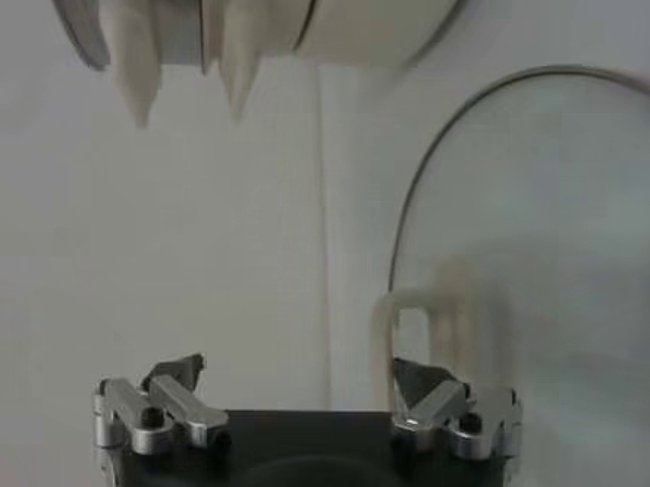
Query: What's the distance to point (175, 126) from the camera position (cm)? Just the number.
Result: 57.1
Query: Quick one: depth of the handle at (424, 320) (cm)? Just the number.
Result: 36.0
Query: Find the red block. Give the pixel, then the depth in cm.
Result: can't see any red block
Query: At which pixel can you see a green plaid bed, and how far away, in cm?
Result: not in frame
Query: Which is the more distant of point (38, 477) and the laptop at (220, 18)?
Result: no laptop visible
